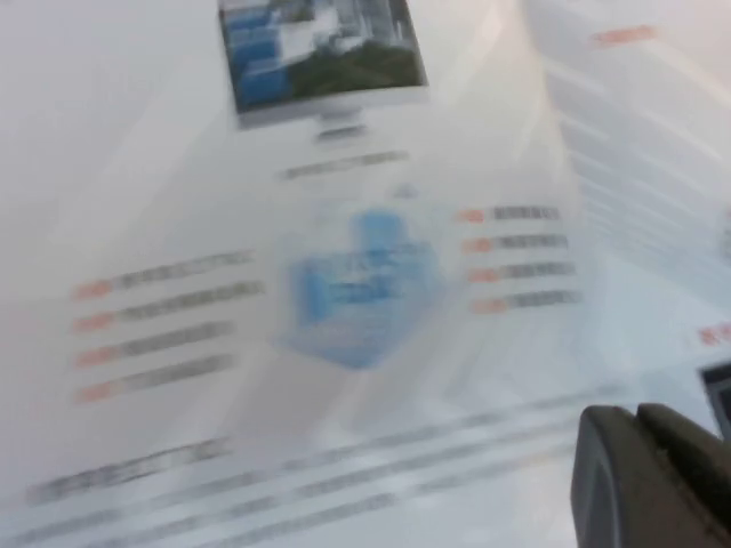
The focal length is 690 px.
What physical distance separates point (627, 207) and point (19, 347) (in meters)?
0.234

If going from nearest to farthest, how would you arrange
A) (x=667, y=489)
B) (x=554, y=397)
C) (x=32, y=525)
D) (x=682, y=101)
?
(x=667, y=489)
(x=32, y=525)
(x=554, y=397)
(x=682, y=101)

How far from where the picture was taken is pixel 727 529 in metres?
0.077

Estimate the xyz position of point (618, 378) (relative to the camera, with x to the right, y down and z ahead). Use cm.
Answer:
(9.6, 3.5, 25.9)

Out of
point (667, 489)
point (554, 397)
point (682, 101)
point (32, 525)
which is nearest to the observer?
point (667, 489)

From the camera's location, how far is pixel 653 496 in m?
0.082

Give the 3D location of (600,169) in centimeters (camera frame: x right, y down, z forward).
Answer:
(10.2, -4.9, 29.6)

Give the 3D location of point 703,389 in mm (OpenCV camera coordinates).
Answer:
(129, 40, 263)

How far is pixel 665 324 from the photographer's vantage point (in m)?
0.270

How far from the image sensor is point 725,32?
355mm

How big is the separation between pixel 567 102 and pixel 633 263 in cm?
7.9

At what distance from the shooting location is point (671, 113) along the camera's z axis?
12.40 inches

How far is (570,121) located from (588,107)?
0.041 ft

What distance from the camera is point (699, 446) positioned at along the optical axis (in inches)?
3.72

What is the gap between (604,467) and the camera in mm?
95

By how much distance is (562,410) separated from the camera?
0.817ft

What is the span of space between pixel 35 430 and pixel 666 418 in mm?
169

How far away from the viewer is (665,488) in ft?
0.274

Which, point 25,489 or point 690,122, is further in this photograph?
point 690,122

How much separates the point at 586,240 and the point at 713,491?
204mm

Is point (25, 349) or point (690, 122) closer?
point (25, 349)

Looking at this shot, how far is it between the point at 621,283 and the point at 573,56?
11.6 centimetres
